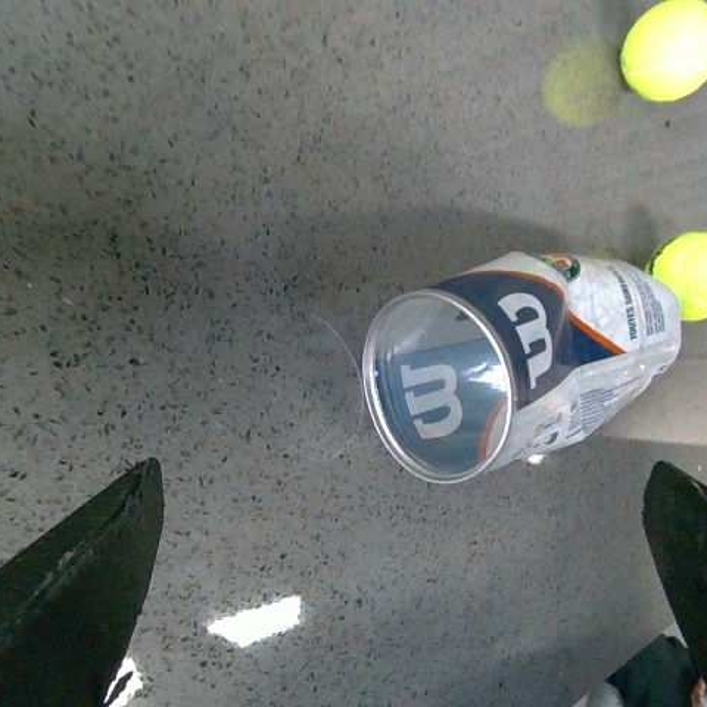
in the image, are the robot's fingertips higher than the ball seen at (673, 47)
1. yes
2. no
2.
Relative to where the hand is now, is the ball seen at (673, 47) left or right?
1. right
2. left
1.
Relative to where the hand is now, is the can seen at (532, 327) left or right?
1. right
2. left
1.
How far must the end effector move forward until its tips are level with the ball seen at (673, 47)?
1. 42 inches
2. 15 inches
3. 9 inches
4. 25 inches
2.
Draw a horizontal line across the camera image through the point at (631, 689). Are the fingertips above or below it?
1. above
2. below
1.
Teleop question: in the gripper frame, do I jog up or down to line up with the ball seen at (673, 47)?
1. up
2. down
1.
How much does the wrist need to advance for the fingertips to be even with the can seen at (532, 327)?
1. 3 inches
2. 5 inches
2.
